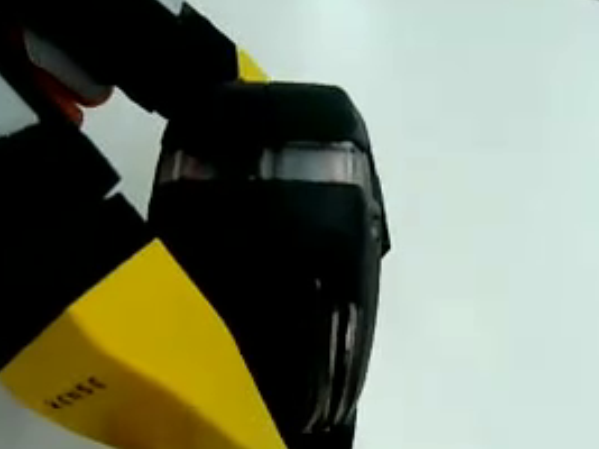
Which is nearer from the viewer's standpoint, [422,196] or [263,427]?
[263,427]

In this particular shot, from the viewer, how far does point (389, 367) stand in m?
0.14

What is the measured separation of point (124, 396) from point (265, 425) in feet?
0.09

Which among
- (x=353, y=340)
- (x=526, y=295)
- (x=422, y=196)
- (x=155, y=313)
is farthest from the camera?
(x=422, y=196)

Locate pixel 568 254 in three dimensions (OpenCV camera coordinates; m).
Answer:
(0.115, 0.010, 0.179)

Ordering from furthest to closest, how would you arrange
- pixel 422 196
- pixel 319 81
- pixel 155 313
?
1. pixel 319 81
2. pixel 422 196
3. pixel 155 313

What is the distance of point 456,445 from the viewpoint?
5.06 inches

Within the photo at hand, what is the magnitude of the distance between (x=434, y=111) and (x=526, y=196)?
66 millimetres

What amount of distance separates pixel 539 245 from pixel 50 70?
0.19 m

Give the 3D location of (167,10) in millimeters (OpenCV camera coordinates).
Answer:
(-33, -58, 114)

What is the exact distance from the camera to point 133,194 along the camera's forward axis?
7.58 inches

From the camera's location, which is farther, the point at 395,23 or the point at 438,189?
the point at 395,23

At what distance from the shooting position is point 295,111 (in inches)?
3.76

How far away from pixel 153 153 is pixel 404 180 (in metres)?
0.11

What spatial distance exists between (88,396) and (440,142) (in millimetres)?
199

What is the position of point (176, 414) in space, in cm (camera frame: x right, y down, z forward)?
(-1.7, 2.7, 6.2)

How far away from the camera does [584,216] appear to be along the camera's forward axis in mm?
194

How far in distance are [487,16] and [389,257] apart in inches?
10.21

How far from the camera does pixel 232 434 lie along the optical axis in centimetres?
6.8

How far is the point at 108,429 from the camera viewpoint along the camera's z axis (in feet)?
0.20

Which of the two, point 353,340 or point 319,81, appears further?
point 319,81

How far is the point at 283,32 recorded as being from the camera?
0.935 ft

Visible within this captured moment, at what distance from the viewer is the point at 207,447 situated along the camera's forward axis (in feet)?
0.22
